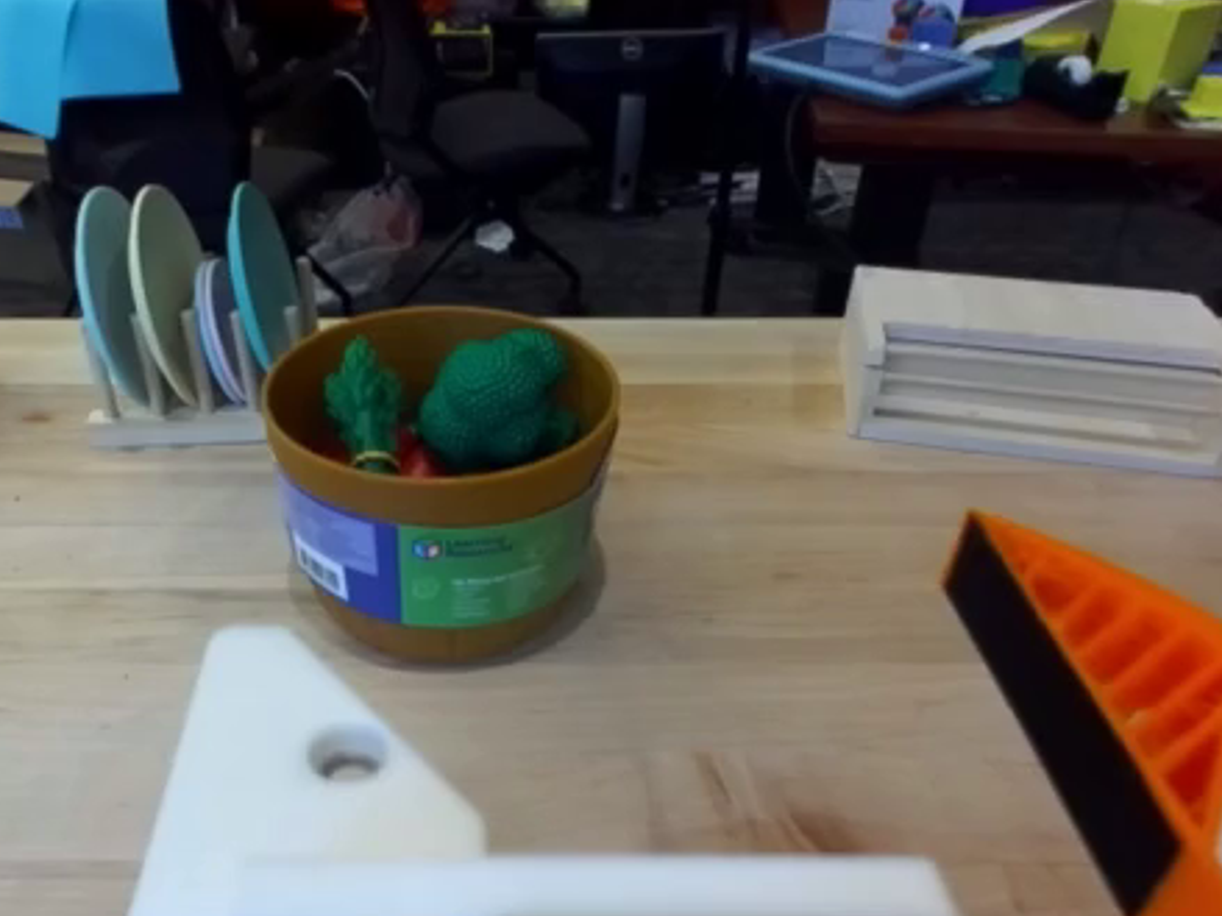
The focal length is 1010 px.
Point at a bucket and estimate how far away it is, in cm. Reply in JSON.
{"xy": [443, 561], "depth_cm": 36.5}
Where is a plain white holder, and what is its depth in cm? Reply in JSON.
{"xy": [207, 424], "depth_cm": 53.9}
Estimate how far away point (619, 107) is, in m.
3.07
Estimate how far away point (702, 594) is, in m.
0.44
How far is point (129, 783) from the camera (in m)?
0.36
